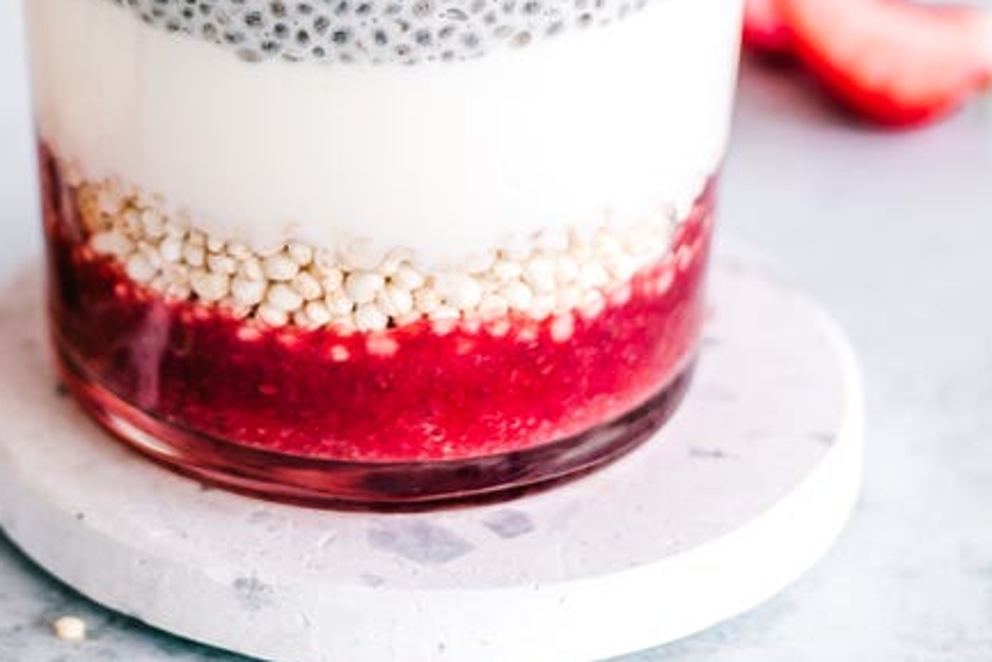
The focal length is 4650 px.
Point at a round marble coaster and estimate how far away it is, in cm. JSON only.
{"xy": [457, 557], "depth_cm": 52.7}
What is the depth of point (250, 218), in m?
0.524
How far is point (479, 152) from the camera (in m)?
0.516
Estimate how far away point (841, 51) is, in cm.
66.0
